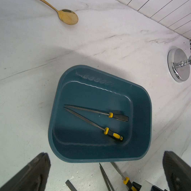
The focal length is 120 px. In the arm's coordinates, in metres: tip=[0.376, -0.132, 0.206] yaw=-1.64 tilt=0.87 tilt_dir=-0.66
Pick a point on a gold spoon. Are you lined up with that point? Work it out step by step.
Gold spoon: at (67, 17)
Where the gripper would land if lowered vertically: (52, 131)
Offset right in the image ~ 0.013 m
Offset up in the image ~ 0.256 m
Image right, in the arm's axes = (cos(yaw), sin(yaw)) = (cos(-1.64), sin(-1.64)) = (-0.069, -0.998)
Image up, in the arm's axes = (-sin(yaw), cos(yaw)) = (0.998, -0.069)
Move = offset right * image right + offset up * image up = 0.013 * (-0.069, -0.998) + 0.256 * (0.998, -0.069) = (0.255, -0.031) m
New position = tip + move = (0.376, -0.132) + (0.255, -0.031) = (0.631, -0.163) m
Distance to move = sqrt(0.255**2 + (-0.031)**2) = 0.257 m
Lined up (within 0.02 m)? 0.257 >= 0.02, so no
